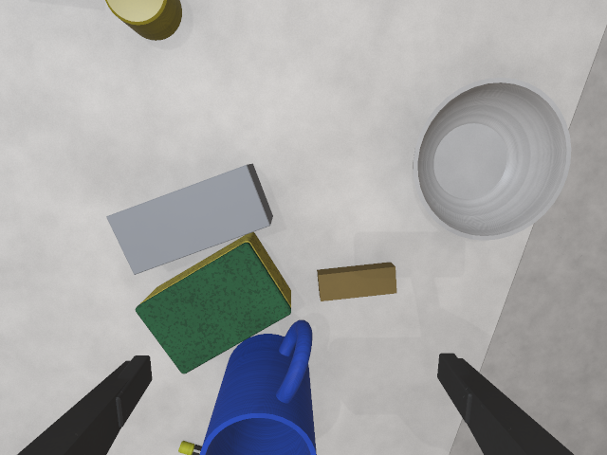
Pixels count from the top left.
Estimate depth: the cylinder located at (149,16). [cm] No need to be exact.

about 21 cm

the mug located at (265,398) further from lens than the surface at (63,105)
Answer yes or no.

no

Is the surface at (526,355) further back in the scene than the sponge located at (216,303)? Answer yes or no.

yes

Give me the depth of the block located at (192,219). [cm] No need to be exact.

about 23 cm

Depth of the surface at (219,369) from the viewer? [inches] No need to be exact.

about 11 in

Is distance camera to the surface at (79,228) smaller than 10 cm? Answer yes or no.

no

